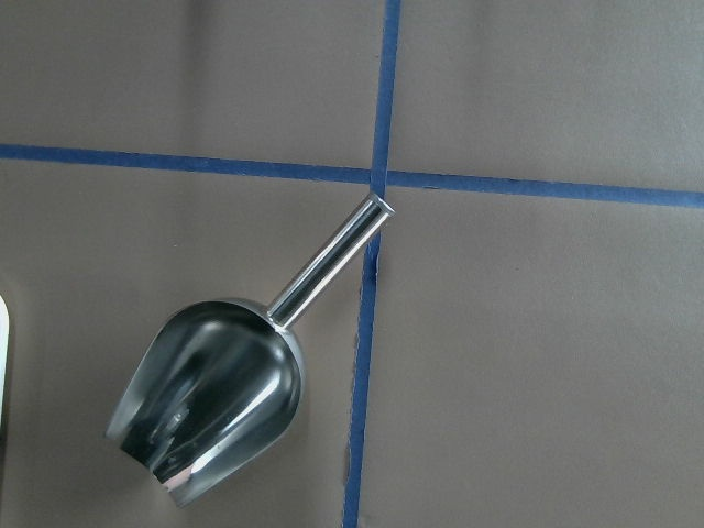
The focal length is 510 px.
point 87,182 camera range	35 centimeters
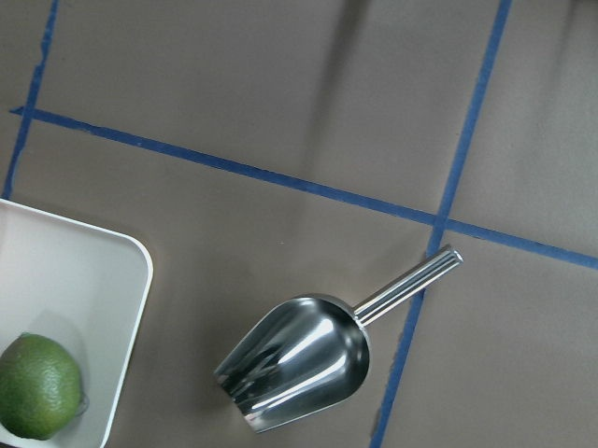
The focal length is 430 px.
point 571,189 camera range	38 centimeters
